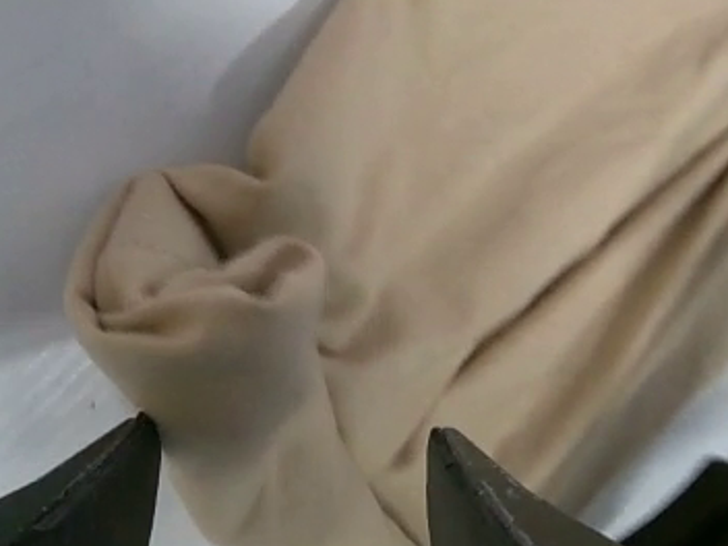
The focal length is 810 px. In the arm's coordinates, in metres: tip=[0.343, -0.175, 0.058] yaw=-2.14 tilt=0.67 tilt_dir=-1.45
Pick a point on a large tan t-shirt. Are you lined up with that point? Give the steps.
Large tan t-shirt: at (638, 77)
Where the gripper would land if lowered straight down: (235, 386)
Gap right in the picture ≈ 0.133 m
Gap up in the picture ≈ 0.050 m
Picture right, in the arm's axes = (cos(yaw), sin(yaw)) = (cos(-2.14), sin(-2.14)) = (-0.539, -0.842)
Picture up, in the arm's axes = (-sin(yaw), cos(yaw)) = (0.842, -0.539)
Move = gap right * picture right + gap up * picture up = 0.133 * (-0.539, -0.842) + 0.050 * (0.842, -0.539) = (-0.030, -0.139) m
Target = tip + move = (0.343, -0.175) + (-0.030, -0.139) = (0.313, -0.314) m
Distance to move = sqrt((-0.030)^2 + (-0.139)^2) = 0.142 m
Lined up (within 0.02 m)? 0.142 >= 0.02, so no
